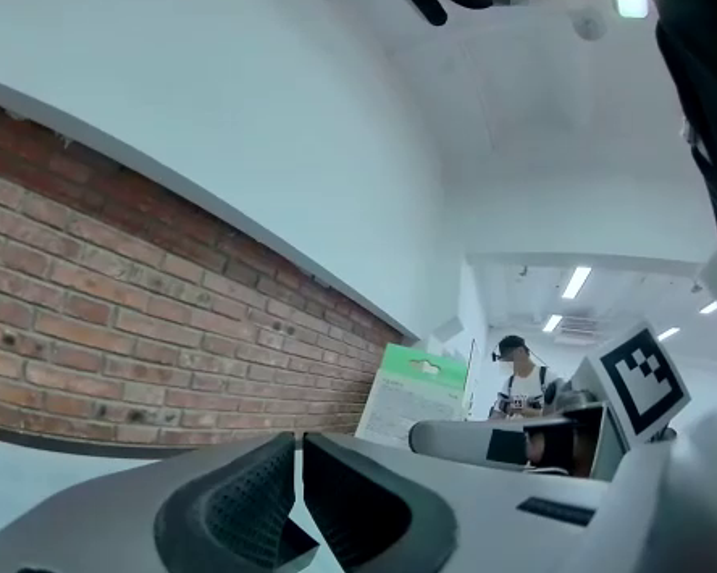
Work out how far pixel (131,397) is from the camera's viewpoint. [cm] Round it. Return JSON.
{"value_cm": 39}
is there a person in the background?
yes, there is
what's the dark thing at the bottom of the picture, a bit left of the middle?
it's a pair of dark gripper fingers.
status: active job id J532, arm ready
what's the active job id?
the active job id is J532.
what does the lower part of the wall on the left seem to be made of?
reddish brick
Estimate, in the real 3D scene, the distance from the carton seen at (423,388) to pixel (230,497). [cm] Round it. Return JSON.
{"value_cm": 16}
